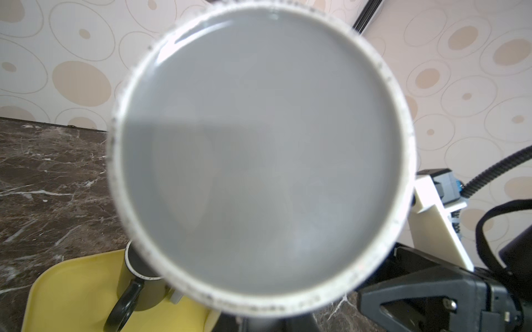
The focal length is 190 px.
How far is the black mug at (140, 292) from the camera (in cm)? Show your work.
True size ≈ 6.6 cm
Opposite edges: (117, 286), (162, 298)
Size in pixels = √((162 − 117)² + (298 − 286)²) = 47 px
Distance from the camera = focal length × true size / size in pixels = 190 × 6.6 / 47 = 26.7 cm
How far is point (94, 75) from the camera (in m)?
0.462
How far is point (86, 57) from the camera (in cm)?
43.5
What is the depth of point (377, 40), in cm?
68.7
